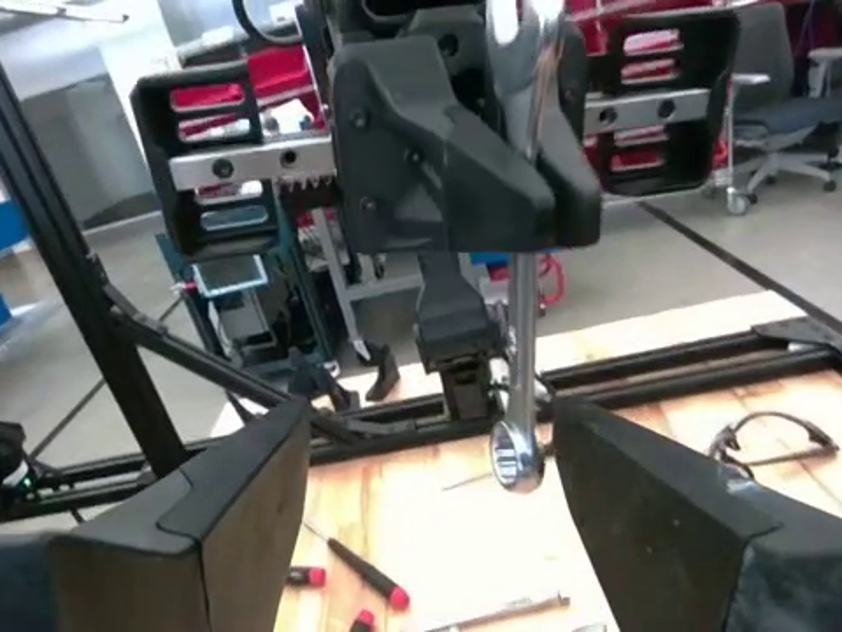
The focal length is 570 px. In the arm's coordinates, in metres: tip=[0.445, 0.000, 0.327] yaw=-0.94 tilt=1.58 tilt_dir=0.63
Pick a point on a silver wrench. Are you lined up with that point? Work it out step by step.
Silver wrench: pixel (516, 316)
Spot straight below the gripper: below the picture
Offset right in the picture ≈ 0.024 m
Offset up in the picture ≈ 0.030 m
Picture right, in the arm's axes = (cos(yaw), sin(yaw)) = (cos(-0.94), sin(-0.94)) = (0.590, -0.808)
Picture up, in the arm's axes = (-sin(yaw), cos(yaw)) = (0.808, 0.590)
Move = offset right × picture right + offset up × picture up = 0.024 × (0.590, -0.808) + 0.030 × (0.808, 0.590) = (0.038, -0.002) m
Goal = tip + move = (0.445, 0.000) + (0.038, -0.002) = (0.483, -0.002) m
Distance to move = √(0.038² + (-0.002)²) = 0.038 m
Lined up (within 0.02 m)? 0.038 ≥ 0.02, so no
